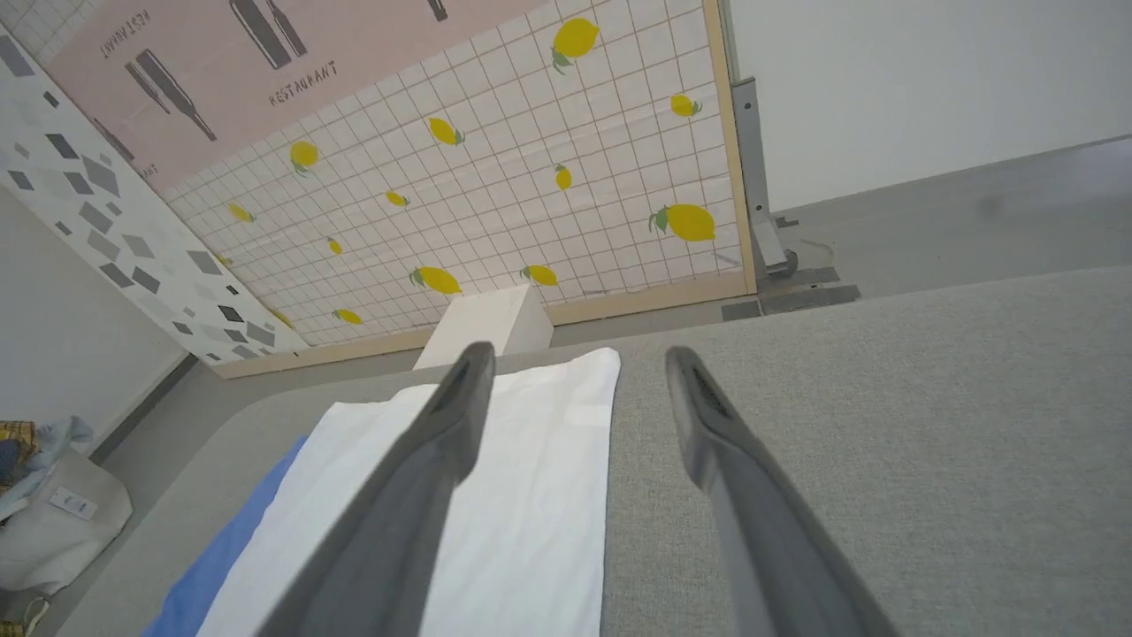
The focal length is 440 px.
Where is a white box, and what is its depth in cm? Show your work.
Pixel: (500, 317)
Edge pixels: (432, 333), (546, 315)
Apparent span = √((546 - 432)² + (333 - 315)²) = 115 px
Physical span ≈ 26.8 cm
Distance from the camera = focal length · physical span / apparent span = 440 · 26.8 / 115 = 102.5 cm
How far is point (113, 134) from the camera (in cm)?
94.0
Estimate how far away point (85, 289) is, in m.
1.577
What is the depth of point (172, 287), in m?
1.290
